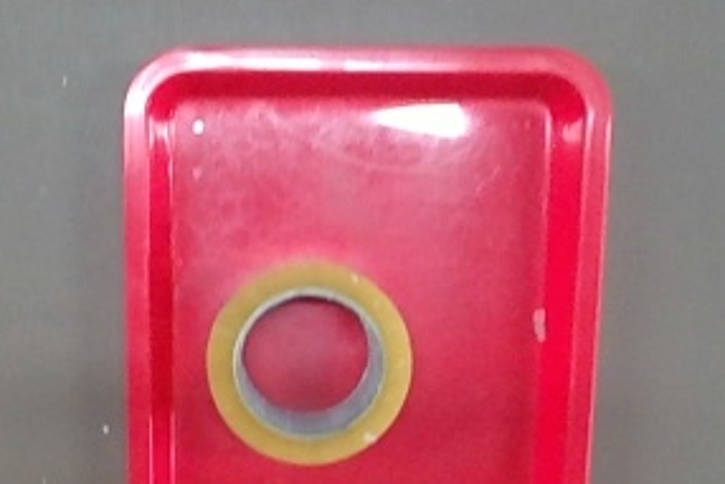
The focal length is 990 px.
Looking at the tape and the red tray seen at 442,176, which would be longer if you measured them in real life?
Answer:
The red tray
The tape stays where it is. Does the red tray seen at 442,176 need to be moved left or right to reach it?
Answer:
Left
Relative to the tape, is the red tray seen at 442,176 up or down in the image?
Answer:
Up
